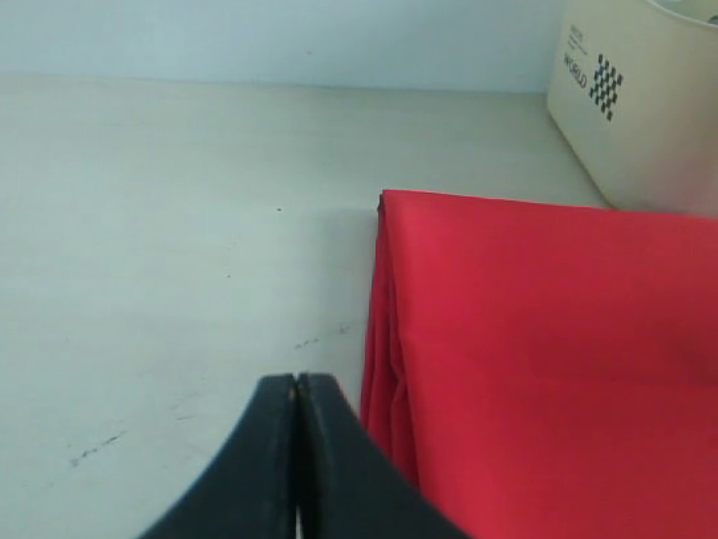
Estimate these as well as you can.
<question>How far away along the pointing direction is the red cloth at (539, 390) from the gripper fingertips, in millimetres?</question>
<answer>178</answer>
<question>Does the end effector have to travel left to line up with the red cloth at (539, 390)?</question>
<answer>nope</answer>
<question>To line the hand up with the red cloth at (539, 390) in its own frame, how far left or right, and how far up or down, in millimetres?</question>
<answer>121 right; 108 down</answer>
